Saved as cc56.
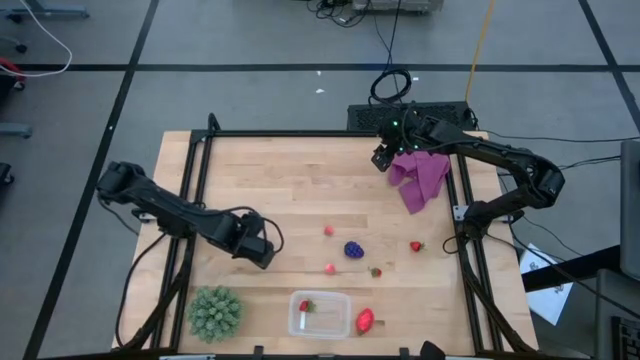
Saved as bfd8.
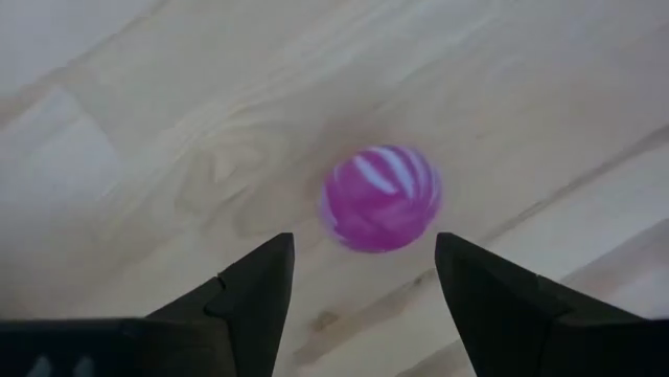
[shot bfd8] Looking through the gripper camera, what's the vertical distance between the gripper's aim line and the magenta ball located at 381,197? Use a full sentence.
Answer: The up/down move of the end effector in its own frame that lines it up with the magenta ball located at 381,197 is 8 millimetres up.
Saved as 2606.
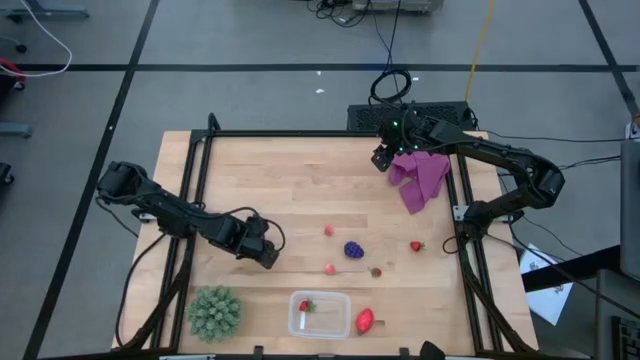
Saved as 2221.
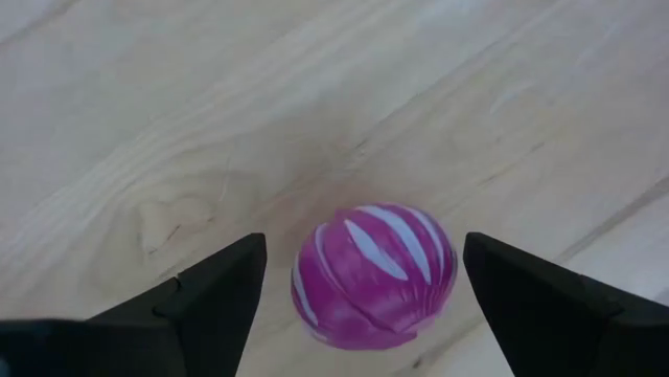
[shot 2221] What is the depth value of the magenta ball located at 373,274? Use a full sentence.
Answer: The image puts the magenta ball located at 373,274 at a depth of 89 millimetres.
